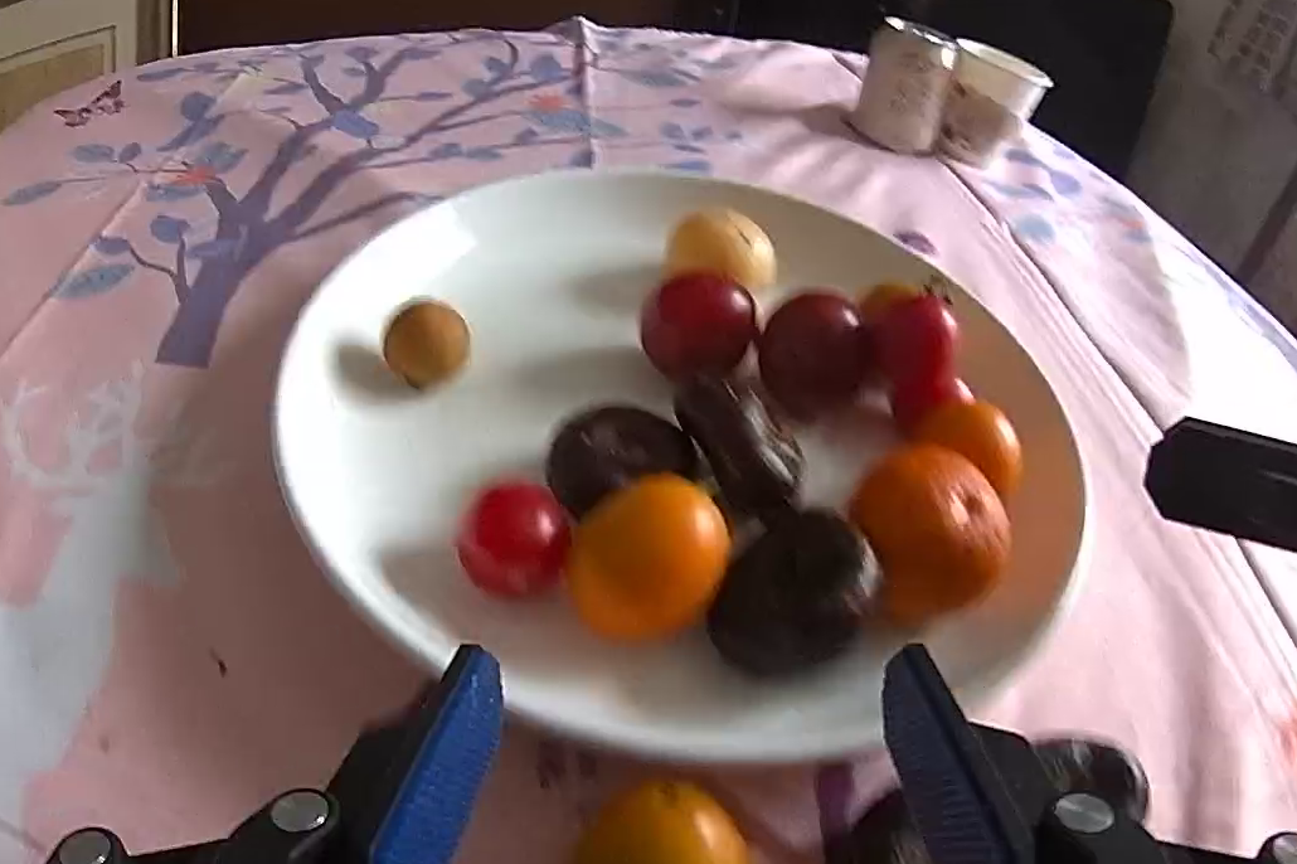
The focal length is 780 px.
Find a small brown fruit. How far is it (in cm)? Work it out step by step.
Location: (424, 341)
Endpoints: (396, 374), (458, 312)
Span in pixels = sqrt((458 - 396)**2 + (374 - 312)**2) = 88 px
True span ~ 2.7 cm
Distance = focal length * true span / span in pixels = 780 * 2.7 / 88 = 23.9 cm
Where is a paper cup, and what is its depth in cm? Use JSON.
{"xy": [999, 91], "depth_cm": 47.9}
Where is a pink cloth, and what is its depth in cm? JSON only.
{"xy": [88, 620], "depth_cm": 16.5}
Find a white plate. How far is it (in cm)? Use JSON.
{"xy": [550, 262], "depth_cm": 29.3}
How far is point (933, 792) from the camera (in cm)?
9.1
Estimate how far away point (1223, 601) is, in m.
0.246
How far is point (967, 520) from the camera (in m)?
0.190
